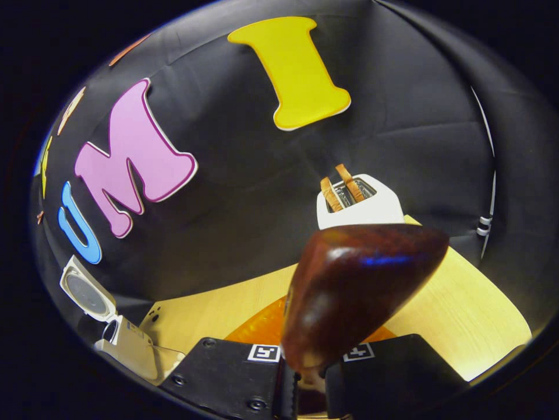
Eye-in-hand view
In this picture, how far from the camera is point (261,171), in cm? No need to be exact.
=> The range from the camera to point (261,171) is 35 cm.
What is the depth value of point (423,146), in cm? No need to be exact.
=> Along the camera's viewing axis, point (423,146) is 30 cm out.
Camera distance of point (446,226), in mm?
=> The camera sees point (446,226) at a depth of 363 mm.
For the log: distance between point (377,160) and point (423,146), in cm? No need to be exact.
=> The actual distance between point (377,160) and point (423,146) is close to 12 cm.
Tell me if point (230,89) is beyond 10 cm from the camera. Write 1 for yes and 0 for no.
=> 1
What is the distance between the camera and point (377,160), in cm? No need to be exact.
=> From the viewpoint of this photo, point (377,160) is 36 cm away.
